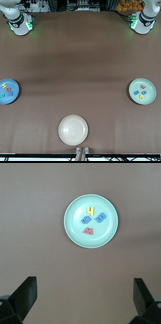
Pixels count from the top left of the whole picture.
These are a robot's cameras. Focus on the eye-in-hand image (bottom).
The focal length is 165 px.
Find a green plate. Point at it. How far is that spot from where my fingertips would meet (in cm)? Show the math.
Where the fingertips would meet: at (85, 286), depth: about 16.4 cm
Green plate: at (75, 235), depth: about 63.0 cm
Ahead = object depth - fingertip depth = 63.0 - 16.4 = 46.6 cm
Right of the fingertips: about -6.7 cm
Down from the fingertips: about -1.8 cm
Straight-line distance = sqrt(ahead^2 + right^2 + down^2) = sqrt(46.6^2 + (-6.7)^2 + (-1.8)^2) = 47.1 cm
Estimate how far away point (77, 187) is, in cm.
62.3
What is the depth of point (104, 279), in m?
0.658
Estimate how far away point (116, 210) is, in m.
0.633
